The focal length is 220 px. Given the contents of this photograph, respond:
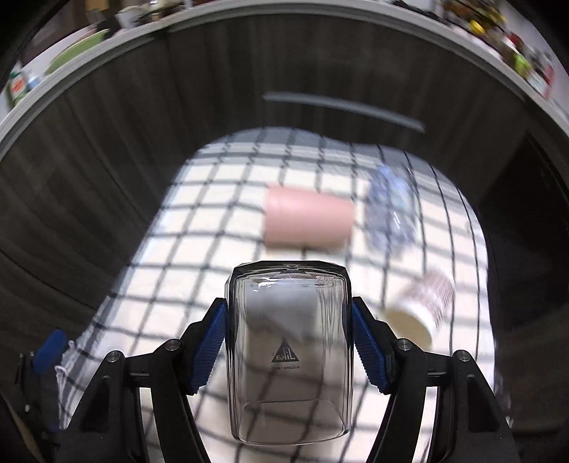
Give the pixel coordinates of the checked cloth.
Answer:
(199, 221)

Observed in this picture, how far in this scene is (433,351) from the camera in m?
0.212

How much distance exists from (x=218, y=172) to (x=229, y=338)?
1.066 feet

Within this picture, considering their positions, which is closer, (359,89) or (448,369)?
(448,369)

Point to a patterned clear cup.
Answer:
(391, 210)

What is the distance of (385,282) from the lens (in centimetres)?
26.3

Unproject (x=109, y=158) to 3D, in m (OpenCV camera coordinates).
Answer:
(-0.561, -0.272, 0.478)

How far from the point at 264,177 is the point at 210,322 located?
30.1cm

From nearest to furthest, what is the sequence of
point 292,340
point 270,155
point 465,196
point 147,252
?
point 292,340
point 147,252
point 270,155
point 465,196

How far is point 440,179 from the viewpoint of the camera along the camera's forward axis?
1.186ft

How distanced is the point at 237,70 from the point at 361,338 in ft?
2.729

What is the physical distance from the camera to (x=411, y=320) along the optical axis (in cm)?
18.4

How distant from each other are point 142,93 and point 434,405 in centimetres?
105.5

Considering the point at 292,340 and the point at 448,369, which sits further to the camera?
the point at 292,340

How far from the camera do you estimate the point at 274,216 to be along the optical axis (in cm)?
23.6

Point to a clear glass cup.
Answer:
[290, 352]

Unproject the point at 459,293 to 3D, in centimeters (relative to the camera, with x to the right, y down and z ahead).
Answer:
(25.5, 7.2, 24.8)

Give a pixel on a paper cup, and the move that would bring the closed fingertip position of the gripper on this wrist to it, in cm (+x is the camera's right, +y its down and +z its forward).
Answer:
(421, 308), offset (12.8, 2.5, 4.9)

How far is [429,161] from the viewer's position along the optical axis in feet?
2.286

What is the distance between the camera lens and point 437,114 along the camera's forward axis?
1.706 feet

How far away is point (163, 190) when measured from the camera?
2.658 ft
